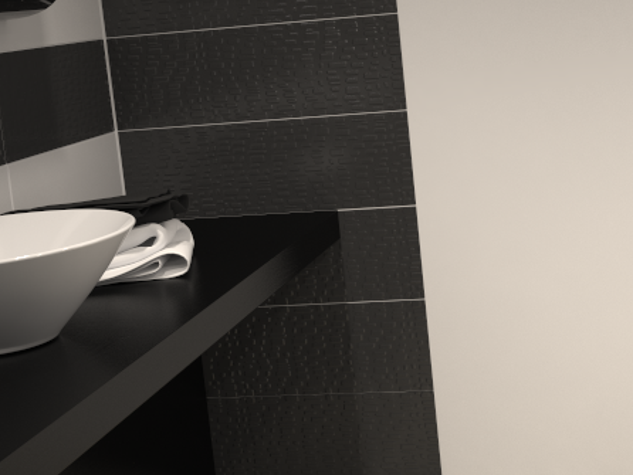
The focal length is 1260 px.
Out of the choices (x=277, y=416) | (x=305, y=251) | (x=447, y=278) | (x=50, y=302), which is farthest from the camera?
(x=277, y=416)

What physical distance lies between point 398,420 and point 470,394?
9.3 inches

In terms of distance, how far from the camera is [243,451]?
3.97 metres

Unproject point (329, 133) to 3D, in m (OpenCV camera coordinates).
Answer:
(0.04, -0.30, 3.68)

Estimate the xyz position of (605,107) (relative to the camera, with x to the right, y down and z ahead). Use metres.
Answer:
(0.81, -0.36, 3.45)

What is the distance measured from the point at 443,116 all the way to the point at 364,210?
14.4 inches

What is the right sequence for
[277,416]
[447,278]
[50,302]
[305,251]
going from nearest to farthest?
[50,302] → [305,251] → [447,278] → [277,416]

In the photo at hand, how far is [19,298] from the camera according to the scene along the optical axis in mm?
2403

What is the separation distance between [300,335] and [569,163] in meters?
0.97

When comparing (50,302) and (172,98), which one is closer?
(50,302)

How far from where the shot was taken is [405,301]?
3726 millimetres

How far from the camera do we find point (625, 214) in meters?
3.50

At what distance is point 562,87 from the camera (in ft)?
11.4

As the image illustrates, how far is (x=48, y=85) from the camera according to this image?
3.48m

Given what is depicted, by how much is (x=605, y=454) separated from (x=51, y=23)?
1.99 meters

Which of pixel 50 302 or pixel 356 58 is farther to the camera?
pixel 356 58

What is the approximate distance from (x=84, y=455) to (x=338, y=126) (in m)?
1.15

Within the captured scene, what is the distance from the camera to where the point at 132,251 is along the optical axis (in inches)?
121

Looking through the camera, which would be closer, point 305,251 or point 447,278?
point 305,251

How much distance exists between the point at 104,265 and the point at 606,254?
159 cm

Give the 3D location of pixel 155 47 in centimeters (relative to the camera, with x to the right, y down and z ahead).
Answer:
(-47, -56, 377)

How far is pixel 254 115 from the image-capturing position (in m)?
3.73

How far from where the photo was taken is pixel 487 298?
3.66 m
